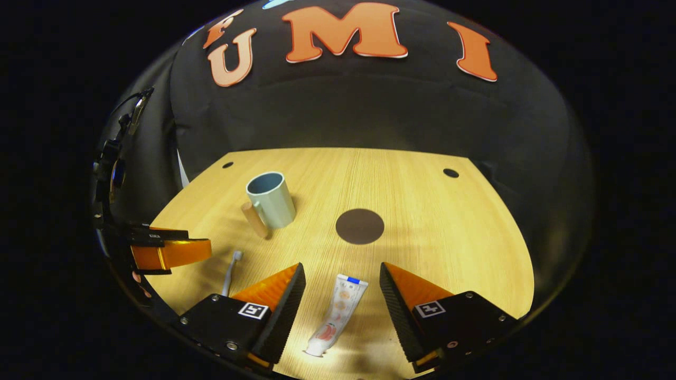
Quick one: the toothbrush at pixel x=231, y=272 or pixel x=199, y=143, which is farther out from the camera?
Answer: Pixel x=199, y=143, by depth.
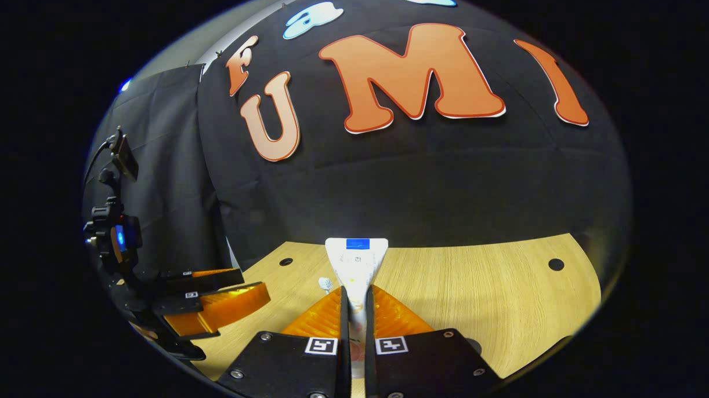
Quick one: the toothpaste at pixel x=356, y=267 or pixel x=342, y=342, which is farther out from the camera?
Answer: The toothpaste at pixel x=356, y=267, by depth.
